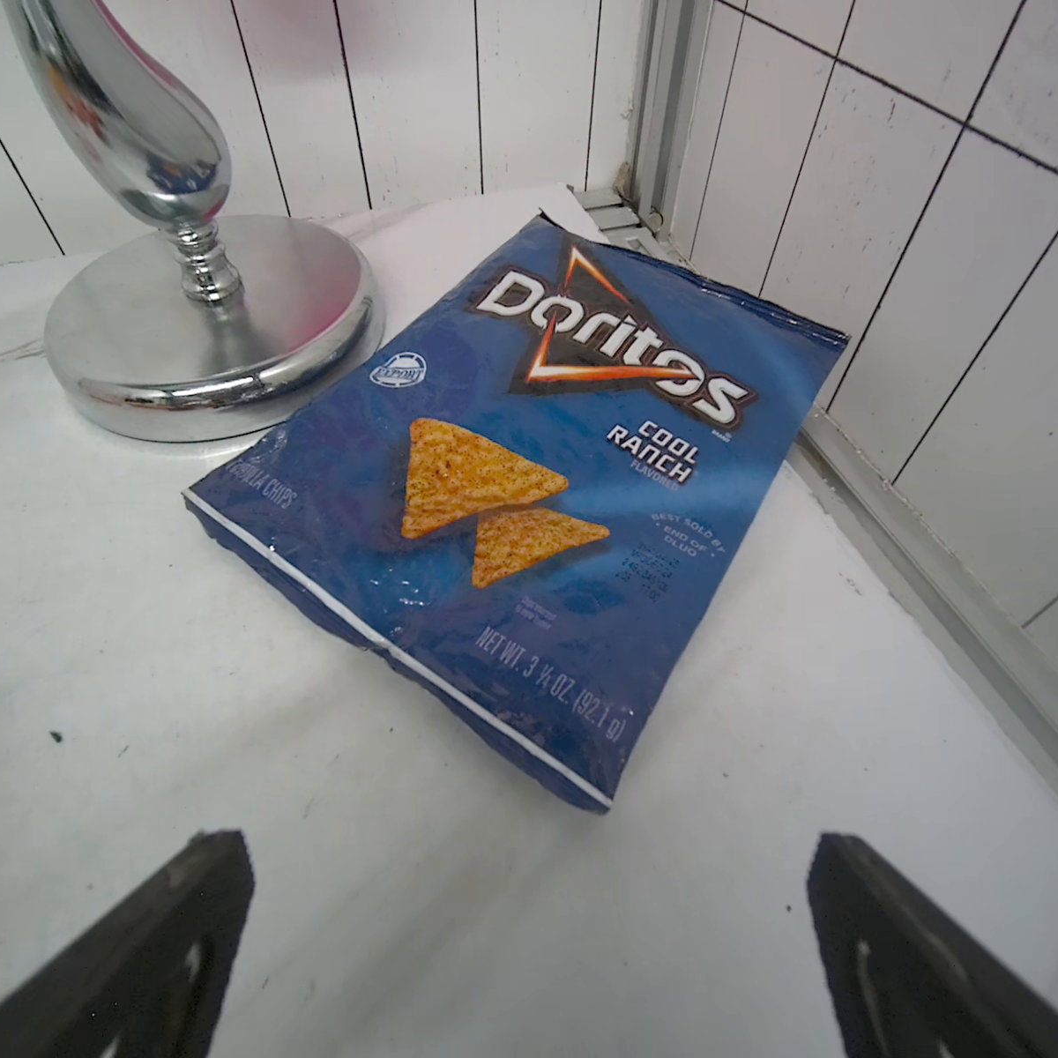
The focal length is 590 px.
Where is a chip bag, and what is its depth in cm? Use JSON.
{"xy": [496, 509], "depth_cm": 21.0}
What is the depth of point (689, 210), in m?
0.40
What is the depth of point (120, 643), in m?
0.19
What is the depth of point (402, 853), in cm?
15.6
